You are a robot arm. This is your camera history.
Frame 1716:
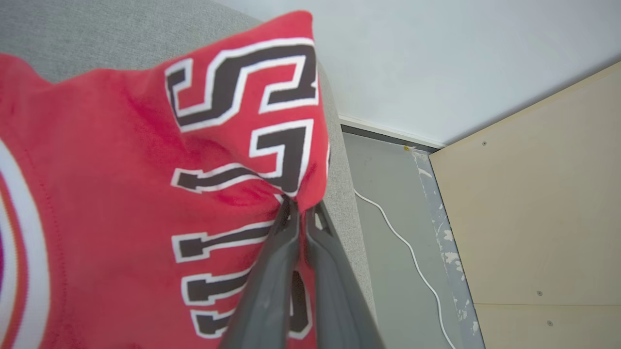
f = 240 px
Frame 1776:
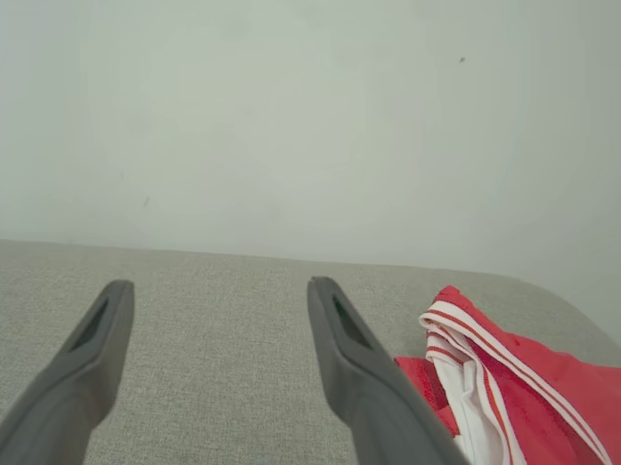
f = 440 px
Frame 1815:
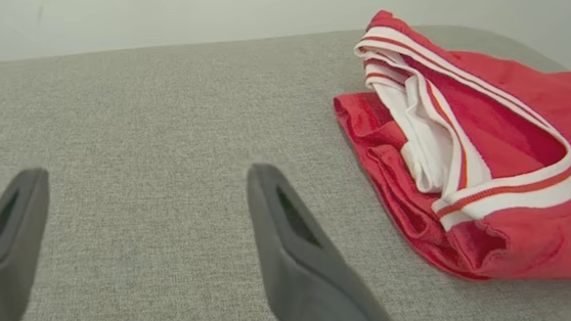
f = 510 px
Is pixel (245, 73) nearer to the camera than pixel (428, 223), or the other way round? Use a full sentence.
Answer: Between pixel (428, 223) and pixel (245, 73), the one closer to the camera is pixel (428, 223).
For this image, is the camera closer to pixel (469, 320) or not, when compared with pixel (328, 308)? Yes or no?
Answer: No
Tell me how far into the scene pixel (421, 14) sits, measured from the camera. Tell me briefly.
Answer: The depth of pixel (421, 14) is 27.0 inches.
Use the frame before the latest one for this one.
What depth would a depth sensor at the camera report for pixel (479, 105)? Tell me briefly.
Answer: The range from the camera to pixel (479, 105) is 22.8 inches.
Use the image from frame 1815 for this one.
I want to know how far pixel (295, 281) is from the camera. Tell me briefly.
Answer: The picture puts pixel (295, 281) at a depth of 3.4 inches.
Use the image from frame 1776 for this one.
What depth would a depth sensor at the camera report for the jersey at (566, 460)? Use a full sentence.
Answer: The distance from the camera to the jersey at (566, 460) is 9.0 inches.
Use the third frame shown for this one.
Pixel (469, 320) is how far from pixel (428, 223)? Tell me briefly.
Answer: Pixel (428, 223) and pixel (469, 320) sit about 1.7 inches from each other.
